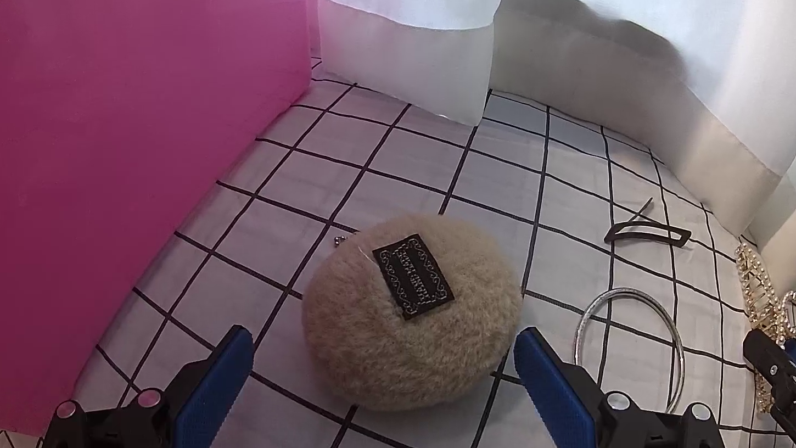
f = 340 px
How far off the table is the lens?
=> 12.9 cm
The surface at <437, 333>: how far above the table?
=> 3.8 cm
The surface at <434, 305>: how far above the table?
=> 4.0 cm
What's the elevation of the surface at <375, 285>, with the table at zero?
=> 4.1 cm
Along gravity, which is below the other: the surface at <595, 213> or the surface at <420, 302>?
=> the surface at <595, 213>
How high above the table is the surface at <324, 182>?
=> 0.0 cm
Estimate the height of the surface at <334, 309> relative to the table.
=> 3.7 cm
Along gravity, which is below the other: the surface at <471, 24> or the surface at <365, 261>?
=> the surface at <365, 261>
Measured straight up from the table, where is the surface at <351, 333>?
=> 3.7 cm
